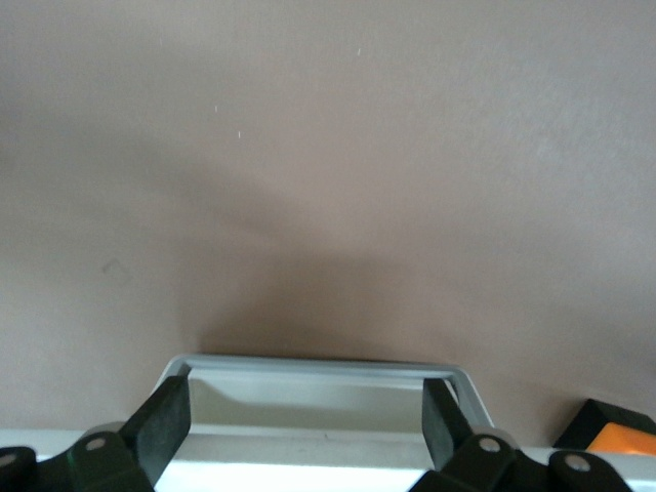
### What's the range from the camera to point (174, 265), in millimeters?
359 mm.

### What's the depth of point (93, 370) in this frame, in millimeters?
408 mm.

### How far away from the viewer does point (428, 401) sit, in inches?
5.6 in.

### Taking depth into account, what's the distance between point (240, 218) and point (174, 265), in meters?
0.079 m.

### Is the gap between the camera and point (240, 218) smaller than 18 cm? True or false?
False.

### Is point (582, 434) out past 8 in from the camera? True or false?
True.

